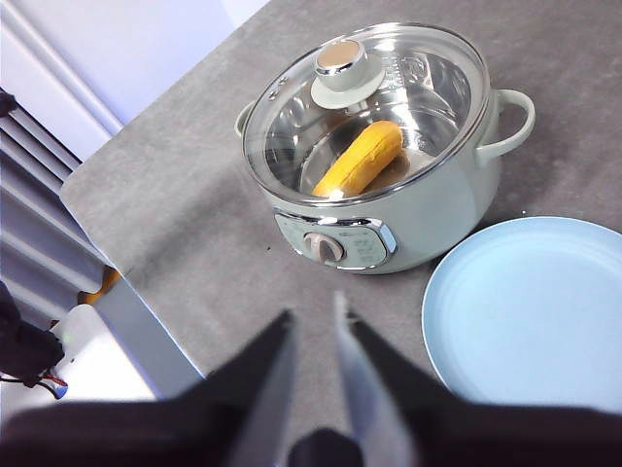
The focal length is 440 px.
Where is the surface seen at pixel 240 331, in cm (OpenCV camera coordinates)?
(-8.7, 11.0, 48.5)

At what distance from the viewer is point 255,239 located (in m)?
0.56

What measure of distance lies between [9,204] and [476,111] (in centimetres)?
145.9

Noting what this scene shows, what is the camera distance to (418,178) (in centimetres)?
35.0

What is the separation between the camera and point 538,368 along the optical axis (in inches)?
14.05

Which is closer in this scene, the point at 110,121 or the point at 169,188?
the point at 169,188

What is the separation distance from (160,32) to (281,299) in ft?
3.92

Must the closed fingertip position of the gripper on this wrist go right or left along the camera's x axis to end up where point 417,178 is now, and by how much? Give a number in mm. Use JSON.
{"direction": "right", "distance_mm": 79}

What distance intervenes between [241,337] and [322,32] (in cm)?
57.7

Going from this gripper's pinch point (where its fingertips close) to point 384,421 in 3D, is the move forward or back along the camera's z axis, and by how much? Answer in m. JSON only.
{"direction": "back", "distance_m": 0.053}

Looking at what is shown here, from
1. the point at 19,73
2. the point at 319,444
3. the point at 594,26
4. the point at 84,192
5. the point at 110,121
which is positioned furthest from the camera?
the point at 110,121

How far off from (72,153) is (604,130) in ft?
4.66

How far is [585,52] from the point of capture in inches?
21.50

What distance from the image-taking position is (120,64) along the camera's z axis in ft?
4.40

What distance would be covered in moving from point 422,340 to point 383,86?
0.918ft

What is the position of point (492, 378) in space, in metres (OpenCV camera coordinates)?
(0.143, 0.121, 0.363)

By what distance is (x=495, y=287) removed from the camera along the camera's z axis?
0.41 m

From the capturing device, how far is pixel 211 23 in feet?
4.67

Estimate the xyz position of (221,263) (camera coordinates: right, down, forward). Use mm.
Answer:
(-124, 39, 554)

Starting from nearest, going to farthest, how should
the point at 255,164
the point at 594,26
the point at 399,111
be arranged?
the point at 255,164, the point at 399,111, the point at 594,26

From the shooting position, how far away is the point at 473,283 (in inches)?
16.44

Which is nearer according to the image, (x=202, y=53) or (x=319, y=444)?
(x=319, y=444)

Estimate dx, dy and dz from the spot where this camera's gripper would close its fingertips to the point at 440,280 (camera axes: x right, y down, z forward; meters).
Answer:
(0.116, 0.020, 0.284)

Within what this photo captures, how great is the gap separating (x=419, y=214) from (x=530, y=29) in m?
0.40

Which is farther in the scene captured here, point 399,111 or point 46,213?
point 46,213

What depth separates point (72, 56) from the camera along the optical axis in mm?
1252

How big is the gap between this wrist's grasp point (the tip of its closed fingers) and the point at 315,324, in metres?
0.33
